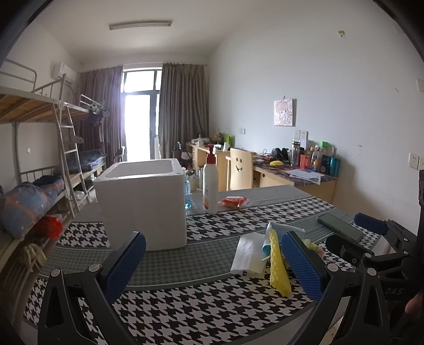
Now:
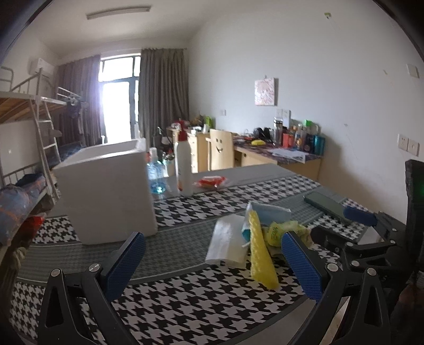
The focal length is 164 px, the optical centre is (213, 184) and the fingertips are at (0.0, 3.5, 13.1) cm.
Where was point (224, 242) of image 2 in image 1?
[247, 256]
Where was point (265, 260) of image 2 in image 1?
[281, 271]
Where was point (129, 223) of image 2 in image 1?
[162, 235]
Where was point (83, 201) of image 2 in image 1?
[120, 213]
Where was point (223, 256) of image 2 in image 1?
[246, 267]
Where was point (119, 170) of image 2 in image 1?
[158, 189]
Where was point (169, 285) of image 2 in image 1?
[198, 290]
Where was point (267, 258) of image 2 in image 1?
[283, 270]
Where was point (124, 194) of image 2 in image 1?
[161, 211]
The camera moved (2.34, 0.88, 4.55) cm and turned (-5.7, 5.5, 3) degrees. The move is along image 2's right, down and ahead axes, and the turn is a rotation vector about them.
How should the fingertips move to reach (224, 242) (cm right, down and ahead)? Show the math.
Match in image 1: (247, 256)
Lens distortion: small
Corrected for the turn = (247, 256) rotated by (5.7, -5.5, -3) degrees = (233, 235)
Disparity in x = 233 − 224 = 9 px, too small to triangulate
Estimated depth ≈ 25.3 cm
Right of the camera ≈ 1.8 cm
Down from the camera ≈ 9.2 cm
From the fingertips = (right, down, depth) − fingertips = (1.8, 9.2, 25.3) − (0.0, 3.5, 13.1) = (1.8, 5.7, 12.2) cm
Between the fingers? no
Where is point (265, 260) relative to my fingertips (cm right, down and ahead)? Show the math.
Match in image 1: (281, 271)
Lens distortion: too large to triangulate
Estimated depth ≈ 17.2 cm
Right of the camera ≈ 6.1 cm
Down from the camera ≈ 9.0 cm
From the fingertips = (right, down, depth) − fingertips = (6.1, 9.0, 17.2) − (0.0, 3.5, 13.1) = (6.1, 5.5, 4.1) cm
Between the fingers? no
